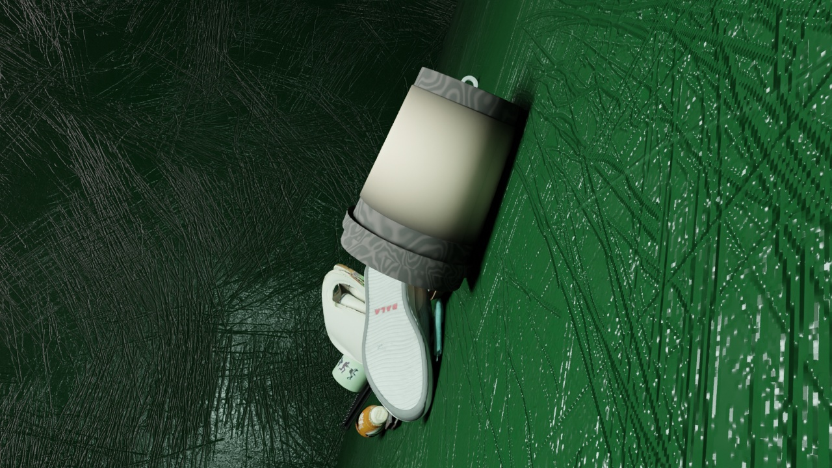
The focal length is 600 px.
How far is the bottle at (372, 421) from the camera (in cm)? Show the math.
Edges: (356, 421), (387, 421)
Actual span ≈ 6.2 cm
Apparent span = 387 − 356 = 31 px
Distance from the camera = focal length × actual span / apparent span = 600 × 6.2 / 31 = 120.0 cm
